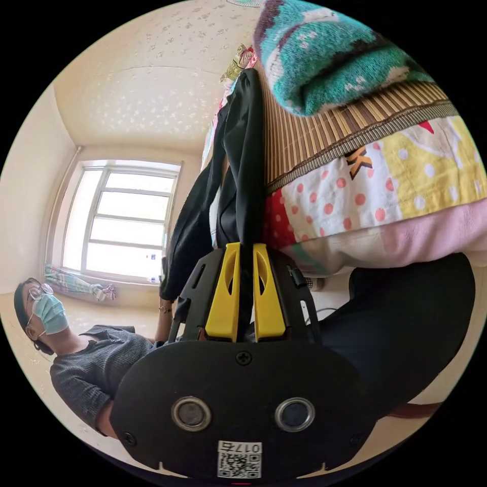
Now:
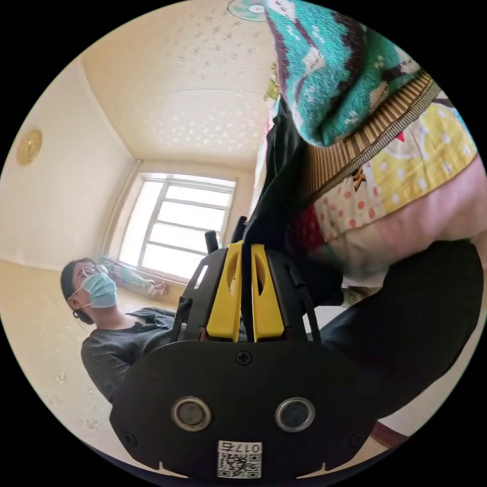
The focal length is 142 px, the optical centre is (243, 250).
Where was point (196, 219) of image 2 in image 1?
[138, 209]
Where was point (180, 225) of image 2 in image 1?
[121, 218]
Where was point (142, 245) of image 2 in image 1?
[84, 245]
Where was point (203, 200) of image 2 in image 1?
[145, 187]
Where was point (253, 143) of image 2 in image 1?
[202, 125]
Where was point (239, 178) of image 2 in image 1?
[184, 162]
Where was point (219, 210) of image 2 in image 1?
[162, 197]
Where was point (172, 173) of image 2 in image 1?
[114, 159]
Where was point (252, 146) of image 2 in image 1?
[201, 128]
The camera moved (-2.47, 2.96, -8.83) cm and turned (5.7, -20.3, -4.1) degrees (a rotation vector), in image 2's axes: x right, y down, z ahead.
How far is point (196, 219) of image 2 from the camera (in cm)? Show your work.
Match in image 1: (138, 209)
Lens distortion: too large to triangulate
Depth ≈ 265.3 cm
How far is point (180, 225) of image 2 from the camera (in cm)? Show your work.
Match in image 1: (121, 218)
Lens distortion: too large to triangulate
Depth ≈ 260.2 cm
